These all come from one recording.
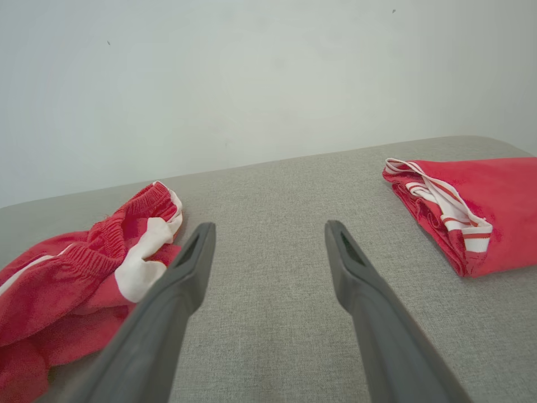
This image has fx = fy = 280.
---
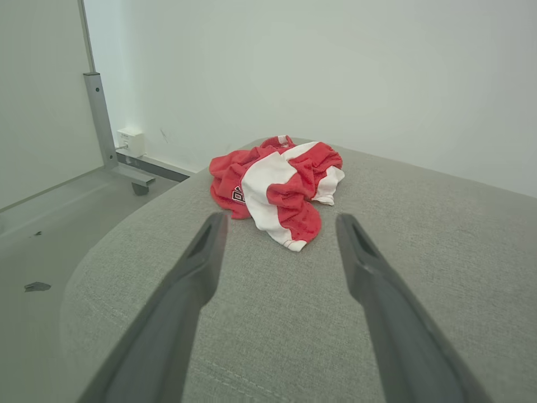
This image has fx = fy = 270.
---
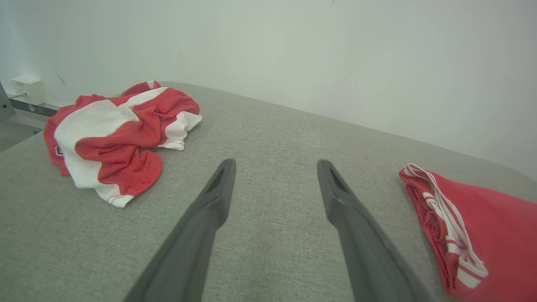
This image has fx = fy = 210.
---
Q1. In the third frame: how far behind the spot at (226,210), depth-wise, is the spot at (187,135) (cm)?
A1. Looks like 20.1 centimetres.

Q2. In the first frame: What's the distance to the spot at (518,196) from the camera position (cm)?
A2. It's roughly 22.4 centimetres from the lens.

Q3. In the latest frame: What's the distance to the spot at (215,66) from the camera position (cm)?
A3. That's 62.3 centimetres.

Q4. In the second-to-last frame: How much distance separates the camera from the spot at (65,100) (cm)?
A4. About 79.6 centimetres.

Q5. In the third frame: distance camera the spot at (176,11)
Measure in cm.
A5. Maybe 55.3 centimetres.

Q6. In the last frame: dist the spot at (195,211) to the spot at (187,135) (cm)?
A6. My estimate is 23.8 centimetres.

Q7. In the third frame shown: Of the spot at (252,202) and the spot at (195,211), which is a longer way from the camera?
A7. The spot at (252,202) is farther.

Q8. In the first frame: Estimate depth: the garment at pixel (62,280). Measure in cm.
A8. That's 19.5 centimetres.

